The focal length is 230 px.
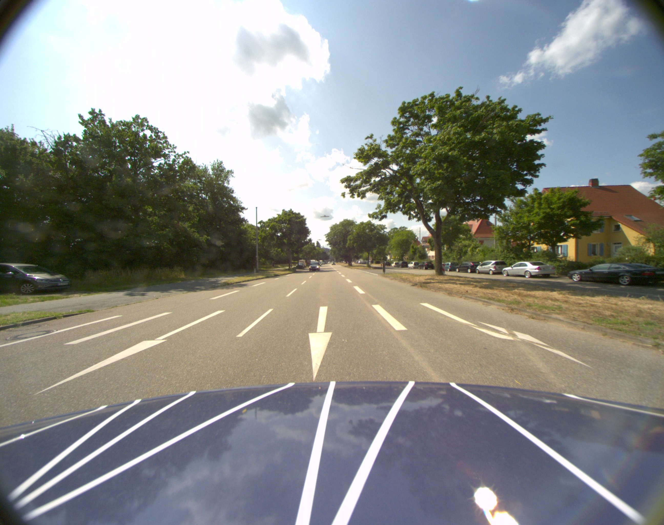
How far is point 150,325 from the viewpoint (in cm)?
682

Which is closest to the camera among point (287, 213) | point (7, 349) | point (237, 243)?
point (7, 349)

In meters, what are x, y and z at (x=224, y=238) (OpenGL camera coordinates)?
(-18.24, 4.47, -38.92)

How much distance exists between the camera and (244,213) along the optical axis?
4145 cm

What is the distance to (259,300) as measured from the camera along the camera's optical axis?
418 inches

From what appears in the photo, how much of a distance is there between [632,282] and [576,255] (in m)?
17.9

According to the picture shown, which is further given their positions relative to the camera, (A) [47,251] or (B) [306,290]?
(A) [47,251]

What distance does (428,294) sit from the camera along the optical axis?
10409 millimetres

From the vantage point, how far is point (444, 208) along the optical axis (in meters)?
15.7

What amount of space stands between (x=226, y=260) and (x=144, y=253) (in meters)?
14.8

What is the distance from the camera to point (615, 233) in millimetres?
26664

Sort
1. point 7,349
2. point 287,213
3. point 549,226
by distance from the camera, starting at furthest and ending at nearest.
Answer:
point 287,213 → point 549,226 → point 7,349

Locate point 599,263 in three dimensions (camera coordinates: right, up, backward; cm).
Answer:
(2706, 17, -2375)

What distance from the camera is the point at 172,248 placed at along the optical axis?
27.3 m

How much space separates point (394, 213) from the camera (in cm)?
2258

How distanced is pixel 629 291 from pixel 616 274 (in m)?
4.78

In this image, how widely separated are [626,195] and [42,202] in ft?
196

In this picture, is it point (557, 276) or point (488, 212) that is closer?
point (488, 212)

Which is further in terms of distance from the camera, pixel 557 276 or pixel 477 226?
pixel 477 226

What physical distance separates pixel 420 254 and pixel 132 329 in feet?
183

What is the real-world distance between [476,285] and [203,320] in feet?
39.6

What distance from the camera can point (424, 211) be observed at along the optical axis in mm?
20465

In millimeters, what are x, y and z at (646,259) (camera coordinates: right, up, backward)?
(20615, 354, -15320)
